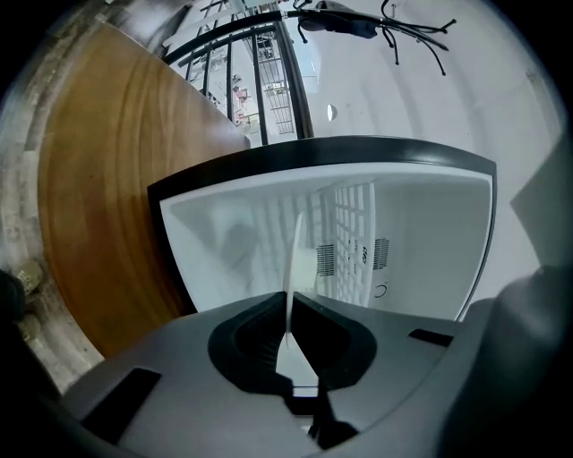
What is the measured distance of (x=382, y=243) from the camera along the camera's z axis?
0.313 meters

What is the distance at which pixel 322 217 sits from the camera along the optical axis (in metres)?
0.319

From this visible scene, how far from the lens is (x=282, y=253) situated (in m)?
0.346

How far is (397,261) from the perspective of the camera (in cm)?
31.3

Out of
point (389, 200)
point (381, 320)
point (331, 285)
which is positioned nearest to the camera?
point (381, 320)

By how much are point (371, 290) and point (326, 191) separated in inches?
12.62

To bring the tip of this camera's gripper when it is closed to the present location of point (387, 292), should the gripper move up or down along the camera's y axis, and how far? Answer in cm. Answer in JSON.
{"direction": "down", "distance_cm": 14.5}

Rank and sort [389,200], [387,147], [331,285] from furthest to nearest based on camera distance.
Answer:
[331,285] → [389,200] → [387,147]

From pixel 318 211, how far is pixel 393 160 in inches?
9.02

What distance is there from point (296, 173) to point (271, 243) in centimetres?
25.4

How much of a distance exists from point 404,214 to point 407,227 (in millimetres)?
36

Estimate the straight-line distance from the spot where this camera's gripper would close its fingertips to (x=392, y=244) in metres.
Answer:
0.346

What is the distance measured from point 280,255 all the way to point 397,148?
31.5 centimetres

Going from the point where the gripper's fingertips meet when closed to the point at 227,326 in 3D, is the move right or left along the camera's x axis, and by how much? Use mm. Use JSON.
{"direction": "left", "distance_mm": 37}

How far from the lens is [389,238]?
0.307 m

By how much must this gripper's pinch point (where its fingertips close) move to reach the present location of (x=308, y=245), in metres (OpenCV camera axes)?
(0.050, -0.010, 0.230)

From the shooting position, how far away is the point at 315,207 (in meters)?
0.315

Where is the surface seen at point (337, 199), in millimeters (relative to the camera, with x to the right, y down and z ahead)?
(119, -67, 292)

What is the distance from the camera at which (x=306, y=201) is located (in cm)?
31.3

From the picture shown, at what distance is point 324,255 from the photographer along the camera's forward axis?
343 mm

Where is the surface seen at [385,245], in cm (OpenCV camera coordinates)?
(26.7, 4.6, 31.3)

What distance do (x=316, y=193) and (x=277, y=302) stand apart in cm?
26.8

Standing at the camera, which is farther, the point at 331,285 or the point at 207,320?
the point at 331,285

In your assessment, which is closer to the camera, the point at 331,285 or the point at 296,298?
the point at 296,298

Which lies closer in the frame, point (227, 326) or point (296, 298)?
point (227, 326)

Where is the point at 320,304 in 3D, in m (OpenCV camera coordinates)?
(0.022, 0.049, 0.079)

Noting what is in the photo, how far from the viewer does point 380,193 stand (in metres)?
0.288
